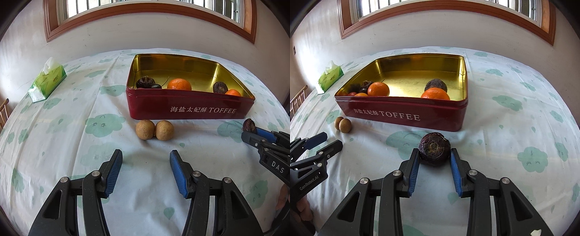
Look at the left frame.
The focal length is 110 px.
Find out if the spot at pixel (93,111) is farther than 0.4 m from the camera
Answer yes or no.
No.

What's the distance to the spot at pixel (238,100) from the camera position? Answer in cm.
13.0 cm.

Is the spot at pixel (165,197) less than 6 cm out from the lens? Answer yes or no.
No.

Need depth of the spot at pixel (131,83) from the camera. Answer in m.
0.175 m.

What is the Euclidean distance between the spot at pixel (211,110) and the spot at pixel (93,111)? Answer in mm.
197 mm.

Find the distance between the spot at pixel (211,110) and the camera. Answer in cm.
15.0 cm.

